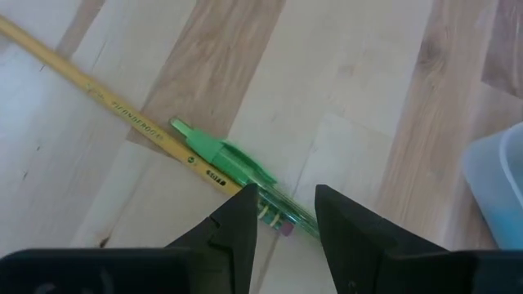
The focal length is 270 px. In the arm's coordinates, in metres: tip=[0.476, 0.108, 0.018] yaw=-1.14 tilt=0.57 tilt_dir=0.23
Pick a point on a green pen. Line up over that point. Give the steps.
Green pen: pixel (229, 159)
Where the gripper would land: (277, 195)
Gap right in the image ≈ -0.024 m
Gap up in the image ≈ 0.017 m
Image right, in the arm's axes = (cos(yaw), sin(yaw)) = (cos(-1.14), sin(-1.14)) = (0.418, -0.909)
Image up, in the arm's axes = (-sin(yaw), cos(yaw)) = (0.909, 0.418)
Move = gap right * image right + gap up * image up = -0.024 * (0.418, -0.909) + 0.017 * (0.909, 0.418) = (0.005, 0.029) m
Target = tip + move = (0.476, 0.108) + (0.005, 0.029) = (0.481, 0.137) m
Distance to move = sqrt(0.005^2 + 0.029^2) = 0.029 m
Lined up to begin with (within 0.02 m)? 0.029 >= 0.02, so no
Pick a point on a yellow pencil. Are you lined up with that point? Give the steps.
Yellow pencil: pixel (122, 114)
Where the gripper would land: (277, 195)
Gap right in the image ≈ -0.079 m
Gap up in the image ≈ 0.039 m
Image right, in the arm's axes = (cos(yaw), sin(yaw)) = (cos(-1.14), sin(-1.14)) = (0.418, -0.909)
Image up, in the arm's axes = (-sin(yaw), cos(yaw)) = (0.909, 0.418)
Move = gap right * image right + gap up * image up = -0.079 * (0.418, -0.909) + 0.039 * (0.909, 0.418) = (0.002, 0.088) m
Target = tip + move = (0.476, 0.108) + (0.002, 0.088) = (0.478, 0.196) m
Distance to move = sqrt(0.002^2 + 0.088^2) = 0.088 m
Lined up (within 0.02 m)? 0.088 >= 0.02, so no
